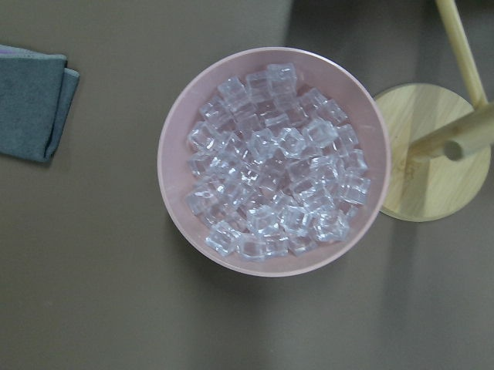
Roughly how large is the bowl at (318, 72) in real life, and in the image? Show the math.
Real span: about 19.9 cm
Edge pixels: (157, 161), (390, 161)
Span in pixels = 390 - 157 = 233 px
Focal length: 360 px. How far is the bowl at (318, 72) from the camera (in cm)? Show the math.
Depth = focal length * real span / span in pixels = 360 * 19.9 / 233 = 30.7 cm
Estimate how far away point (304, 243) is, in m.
0.330
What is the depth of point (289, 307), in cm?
39.3
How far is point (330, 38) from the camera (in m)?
0.411
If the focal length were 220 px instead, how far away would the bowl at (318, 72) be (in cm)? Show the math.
Depth = focal length * real span / span in pixels = 220 * 19.9 / 233 = 18.8 cm
